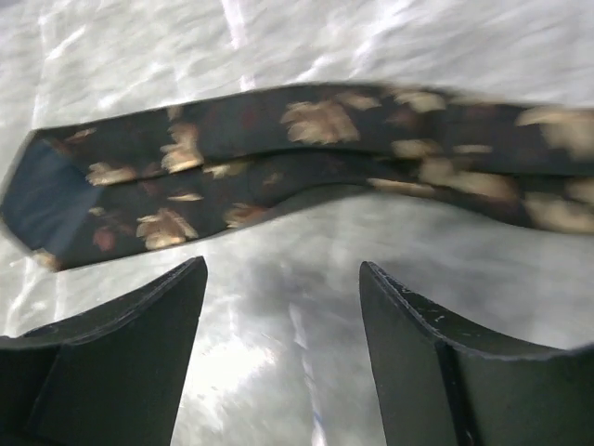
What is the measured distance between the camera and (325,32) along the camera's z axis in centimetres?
19.0

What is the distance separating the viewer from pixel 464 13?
181 mm

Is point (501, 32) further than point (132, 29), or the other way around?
point (132, 29)

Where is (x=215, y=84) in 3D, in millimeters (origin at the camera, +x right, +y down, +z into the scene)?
(-43, -77, 197)

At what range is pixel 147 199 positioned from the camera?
195mm

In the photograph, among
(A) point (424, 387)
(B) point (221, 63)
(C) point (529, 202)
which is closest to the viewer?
(A) point (424, 387)

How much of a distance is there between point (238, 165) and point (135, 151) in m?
0.06

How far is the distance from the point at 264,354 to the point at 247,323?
18 millimetres

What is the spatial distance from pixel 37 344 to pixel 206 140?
0.14 meters

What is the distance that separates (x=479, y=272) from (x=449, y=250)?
1.8 cm

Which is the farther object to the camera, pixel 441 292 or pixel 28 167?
pixel 28 167

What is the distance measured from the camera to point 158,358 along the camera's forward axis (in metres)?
0.10

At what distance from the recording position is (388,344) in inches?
4.07

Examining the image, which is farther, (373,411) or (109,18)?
(109,18)

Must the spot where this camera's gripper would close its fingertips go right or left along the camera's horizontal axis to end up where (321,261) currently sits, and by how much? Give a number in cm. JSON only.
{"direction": "right", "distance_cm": 1.9}

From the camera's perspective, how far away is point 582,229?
0.17 metres

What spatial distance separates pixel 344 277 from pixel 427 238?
46mm

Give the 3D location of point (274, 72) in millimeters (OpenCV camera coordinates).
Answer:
(-11, -82, 193)

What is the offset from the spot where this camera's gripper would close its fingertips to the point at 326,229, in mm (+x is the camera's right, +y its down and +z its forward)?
(22, -15, 38)

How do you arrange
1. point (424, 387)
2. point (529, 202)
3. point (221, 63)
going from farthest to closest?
point (221, 63) > point (529, 202) > point (424, 387)

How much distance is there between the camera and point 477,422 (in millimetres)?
58

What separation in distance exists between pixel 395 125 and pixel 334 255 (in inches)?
2.74

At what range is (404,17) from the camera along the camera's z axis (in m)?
0.18

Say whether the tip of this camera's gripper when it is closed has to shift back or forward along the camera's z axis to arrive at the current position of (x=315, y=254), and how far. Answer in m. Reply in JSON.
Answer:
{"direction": "forward", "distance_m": 0.039}

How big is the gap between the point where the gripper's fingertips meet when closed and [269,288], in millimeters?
45

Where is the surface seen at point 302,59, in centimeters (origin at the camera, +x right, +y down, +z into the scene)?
(0.3, -8.7, 19.1)

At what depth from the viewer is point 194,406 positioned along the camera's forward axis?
194mm
